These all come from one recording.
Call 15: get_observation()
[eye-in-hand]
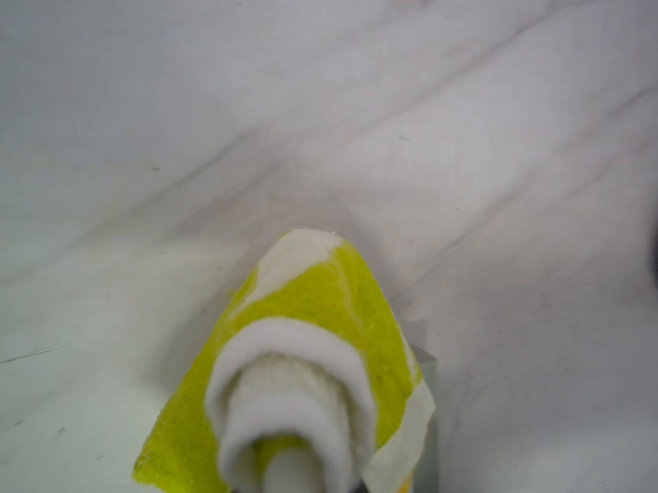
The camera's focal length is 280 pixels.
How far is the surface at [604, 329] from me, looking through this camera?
23.7 centimeters from the camera.
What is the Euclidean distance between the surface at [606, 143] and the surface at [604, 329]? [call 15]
It's about 13.7 centimeters.
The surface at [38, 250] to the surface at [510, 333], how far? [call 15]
Around 29.5 centimeters.
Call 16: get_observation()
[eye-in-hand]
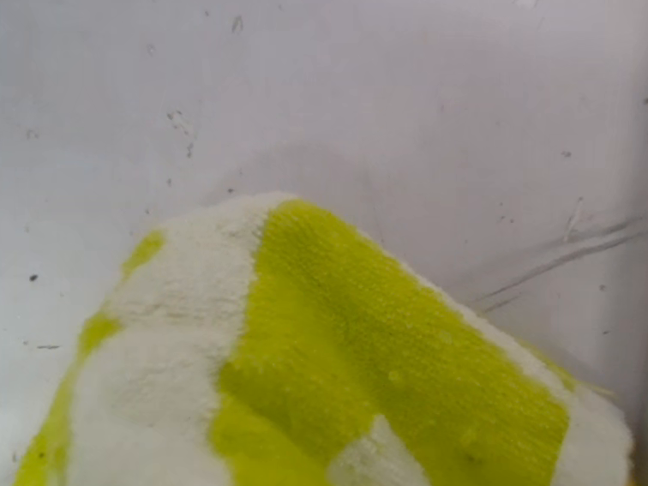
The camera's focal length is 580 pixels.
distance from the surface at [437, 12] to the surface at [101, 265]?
It's about 10.2 centimeters.
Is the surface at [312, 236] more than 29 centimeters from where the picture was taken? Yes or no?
no
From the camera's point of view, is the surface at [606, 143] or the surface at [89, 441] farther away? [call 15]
The surface at [606, 143], it's more distant.
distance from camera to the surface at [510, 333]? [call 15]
It's roughly 21.2 centimeters from the lens.
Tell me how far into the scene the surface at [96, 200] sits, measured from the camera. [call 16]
Estimated at 16.1 centimeters.
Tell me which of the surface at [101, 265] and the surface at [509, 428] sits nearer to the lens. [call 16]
It looks like the surface at [509, 428] is nearer.
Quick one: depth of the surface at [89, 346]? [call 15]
Close to 13.5 centimeters.
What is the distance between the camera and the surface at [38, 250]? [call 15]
12.8 centimeters, roughly.
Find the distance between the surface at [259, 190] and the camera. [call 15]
Approximately 15.8 centimeters.
